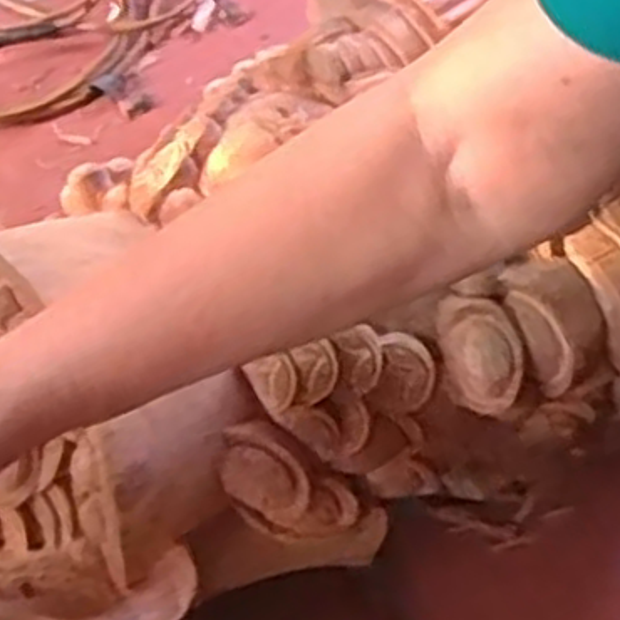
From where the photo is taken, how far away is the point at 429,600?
0.599m

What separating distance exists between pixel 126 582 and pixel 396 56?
281 mm

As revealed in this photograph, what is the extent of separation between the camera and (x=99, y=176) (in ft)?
1.768

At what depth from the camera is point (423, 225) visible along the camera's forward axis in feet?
1.225

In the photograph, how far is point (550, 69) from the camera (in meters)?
0.326

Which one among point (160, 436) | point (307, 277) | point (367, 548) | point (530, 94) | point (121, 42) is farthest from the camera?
point (121, 42)

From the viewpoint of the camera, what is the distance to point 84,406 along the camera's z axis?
1.220ft

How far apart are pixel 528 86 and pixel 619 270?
0.158 metres

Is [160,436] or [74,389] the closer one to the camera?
[74,389]

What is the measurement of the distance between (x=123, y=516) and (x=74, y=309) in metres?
0.111

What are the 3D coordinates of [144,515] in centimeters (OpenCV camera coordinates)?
(-7.0, 8.7, 45.1)

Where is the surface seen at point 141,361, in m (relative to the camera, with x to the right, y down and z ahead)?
(-0.059, 0.018, 0.369)

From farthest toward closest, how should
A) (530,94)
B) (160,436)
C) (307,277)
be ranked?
(160,436)
(307,277)
(530,94)

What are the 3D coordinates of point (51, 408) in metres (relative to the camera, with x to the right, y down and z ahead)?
(-0.090, 0.034, 0.364)

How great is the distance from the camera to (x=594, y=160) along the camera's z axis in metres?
0.356

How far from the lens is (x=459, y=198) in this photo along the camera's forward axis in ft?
1.229

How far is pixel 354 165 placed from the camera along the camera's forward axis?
1.210ft

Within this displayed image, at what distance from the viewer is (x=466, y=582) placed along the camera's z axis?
60.4cm

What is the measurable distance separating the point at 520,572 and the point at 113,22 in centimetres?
50.4

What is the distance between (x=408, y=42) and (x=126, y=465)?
250 millimetres

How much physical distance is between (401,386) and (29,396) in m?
0.178

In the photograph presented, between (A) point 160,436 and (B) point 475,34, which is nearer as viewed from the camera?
(B) point 475,34

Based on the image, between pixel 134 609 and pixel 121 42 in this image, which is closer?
pixel 134 609
